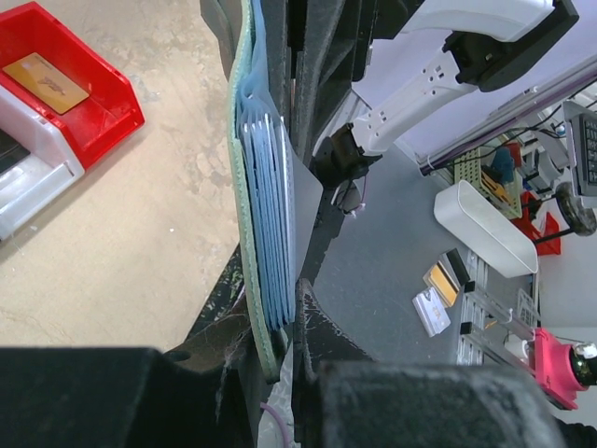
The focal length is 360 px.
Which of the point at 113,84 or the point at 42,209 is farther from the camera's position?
the point at 113,84

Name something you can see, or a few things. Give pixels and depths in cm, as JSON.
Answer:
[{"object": "orange card", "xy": [45, 82], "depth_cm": 49.6}, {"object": "red bin", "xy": [112, 112], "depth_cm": 52.9}]

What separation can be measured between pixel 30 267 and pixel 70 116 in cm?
21.6

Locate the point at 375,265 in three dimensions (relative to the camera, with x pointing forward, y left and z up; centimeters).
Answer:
(74.2, -14.8, -7.8)

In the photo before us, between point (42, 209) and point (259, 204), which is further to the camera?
point (42, 209)

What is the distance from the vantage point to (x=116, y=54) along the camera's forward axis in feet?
1.897

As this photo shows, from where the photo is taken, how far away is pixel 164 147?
571 millimetres

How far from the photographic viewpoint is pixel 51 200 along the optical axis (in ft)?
1.494

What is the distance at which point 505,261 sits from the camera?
3.136 feet

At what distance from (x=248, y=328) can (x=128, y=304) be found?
436mm

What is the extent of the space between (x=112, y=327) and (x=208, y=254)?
6.44 inches

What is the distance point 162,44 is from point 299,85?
617 mm

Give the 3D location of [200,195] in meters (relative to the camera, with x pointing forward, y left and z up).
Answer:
(0.578, 0.164, 0.050)

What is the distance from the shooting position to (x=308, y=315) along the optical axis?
102 millimetres

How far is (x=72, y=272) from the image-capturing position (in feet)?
1.452

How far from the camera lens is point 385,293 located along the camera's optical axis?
0.732 meters

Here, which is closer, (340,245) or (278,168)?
(278,168)

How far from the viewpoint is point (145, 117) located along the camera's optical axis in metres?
0.571
